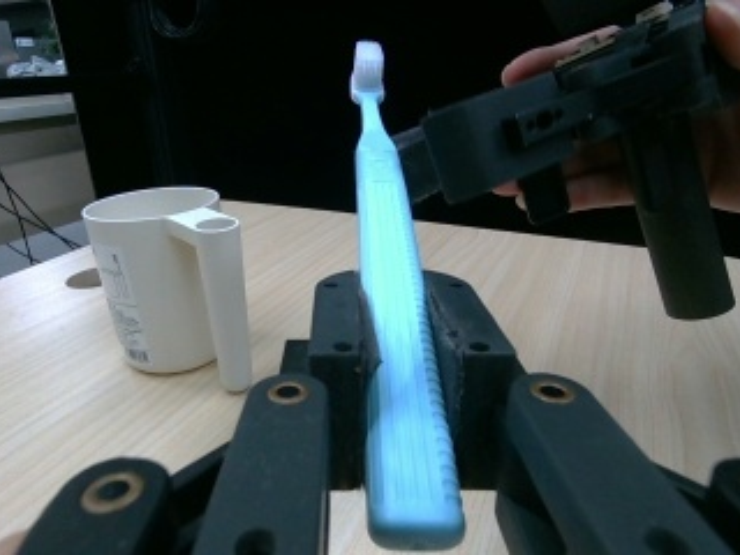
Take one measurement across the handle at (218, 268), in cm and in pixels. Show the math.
Real span ≈ 9.0 cm
Edges: (198, 208), (252, 366)
Apparent span = √((252 - 198)² + (366 - 208)²) = 167 px
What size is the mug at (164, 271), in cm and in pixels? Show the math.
Real span ≈ 11.7 cm
Edges: (158, 188), (173, 370)
Apparent span = √((173 - 158)² + (370 - 188)²) = 183 px
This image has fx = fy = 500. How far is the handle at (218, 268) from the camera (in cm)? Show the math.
Distance = focal length · real span / apparent span = 500 · 9.0 / 167 = 26.9 cm
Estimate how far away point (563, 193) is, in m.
0.200
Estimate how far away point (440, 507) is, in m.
0.068
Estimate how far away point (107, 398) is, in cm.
28.1
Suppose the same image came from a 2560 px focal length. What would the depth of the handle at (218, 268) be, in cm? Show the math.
Distance = focal length · real span / apparent span = 2560 · 9.0 / 167 = 138.0 cm
